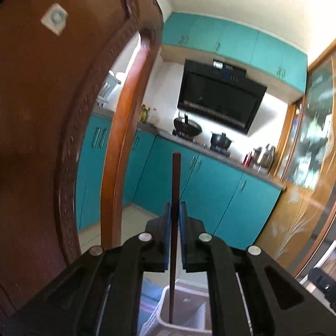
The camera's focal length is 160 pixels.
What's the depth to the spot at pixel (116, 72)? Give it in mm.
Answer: around 1229 mm
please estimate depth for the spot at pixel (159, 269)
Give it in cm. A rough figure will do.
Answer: around 7 cm
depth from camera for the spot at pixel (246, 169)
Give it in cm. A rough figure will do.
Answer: around 123 cm
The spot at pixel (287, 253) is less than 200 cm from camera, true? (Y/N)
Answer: Y
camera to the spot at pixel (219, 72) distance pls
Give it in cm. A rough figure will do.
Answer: around 134 cm
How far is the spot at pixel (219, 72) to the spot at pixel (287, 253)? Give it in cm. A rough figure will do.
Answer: around 167 cm
